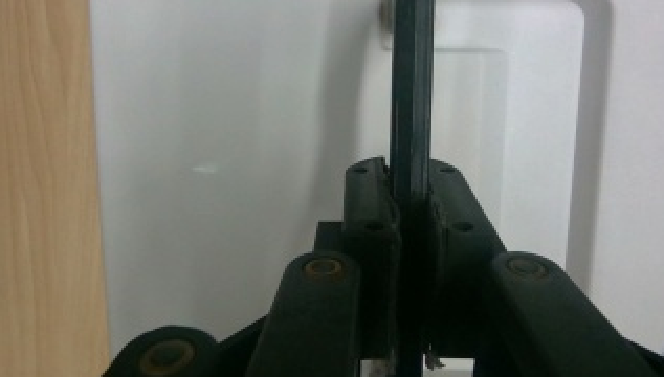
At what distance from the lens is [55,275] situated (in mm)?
362

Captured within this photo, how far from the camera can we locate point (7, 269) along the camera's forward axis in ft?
1.204

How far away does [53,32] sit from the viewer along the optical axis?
0.336m

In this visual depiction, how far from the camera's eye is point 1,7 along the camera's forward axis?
338mm

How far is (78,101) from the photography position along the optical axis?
34.0 cm

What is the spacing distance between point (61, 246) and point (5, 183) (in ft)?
0.210

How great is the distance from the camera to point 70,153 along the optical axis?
34.7 centimetres

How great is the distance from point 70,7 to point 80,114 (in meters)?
0.076

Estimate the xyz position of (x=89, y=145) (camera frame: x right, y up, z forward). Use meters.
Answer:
(-0.179, 0.032, 0.344)

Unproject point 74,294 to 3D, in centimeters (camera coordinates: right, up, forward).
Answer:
(-19.9, -8.2, 36.2)

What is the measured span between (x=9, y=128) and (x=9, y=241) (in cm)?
8.7

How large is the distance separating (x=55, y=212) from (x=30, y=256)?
4.2 centimetres

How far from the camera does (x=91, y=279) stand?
359 mm

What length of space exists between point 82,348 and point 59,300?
0.138ft

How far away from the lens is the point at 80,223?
35.4cm

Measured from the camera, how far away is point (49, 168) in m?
0.351

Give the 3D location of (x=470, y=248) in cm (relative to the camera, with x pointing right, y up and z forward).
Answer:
(2.4, -1.0, 7.8)
